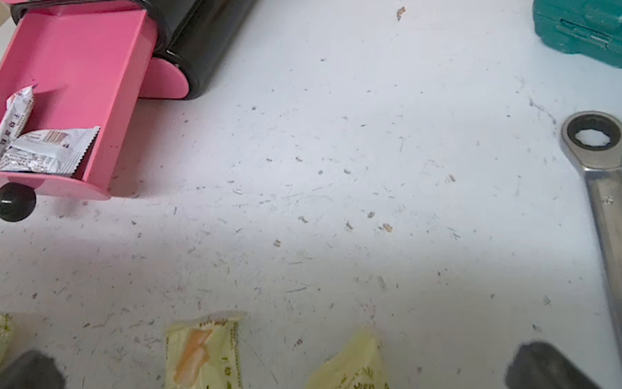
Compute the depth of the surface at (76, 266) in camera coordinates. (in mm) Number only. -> 383
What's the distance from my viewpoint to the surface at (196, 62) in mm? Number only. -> 430
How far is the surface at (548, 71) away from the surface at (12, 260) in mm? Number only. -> 469
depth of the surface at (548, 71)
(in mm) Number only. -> 361
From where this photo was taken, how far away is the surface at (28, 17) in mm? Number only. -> 426
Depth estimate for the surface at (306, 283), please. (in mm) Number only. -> 323
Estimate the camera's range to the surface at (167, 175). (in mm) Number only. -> 413
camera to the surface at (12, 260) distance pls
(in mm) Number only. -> 406
